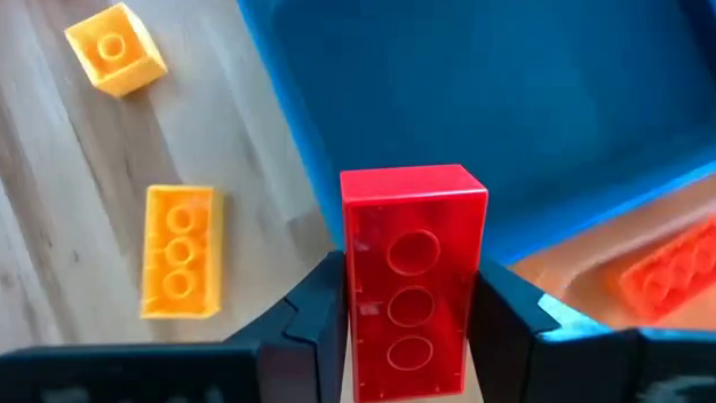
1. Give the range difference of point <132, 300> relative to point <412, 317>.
0.113m
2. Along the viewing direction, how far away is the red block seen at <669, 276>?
0.195m
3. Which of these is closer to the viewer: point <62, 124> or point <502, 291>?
Point <502, 291>
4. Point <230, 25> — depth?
0.217m
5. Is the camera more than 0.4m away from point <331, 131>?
No
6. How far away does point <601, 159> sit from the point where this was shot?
0.219m
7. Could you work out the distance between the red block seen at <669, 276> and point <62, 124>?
0.344m
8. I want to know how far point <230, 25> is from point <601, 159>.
0.234m
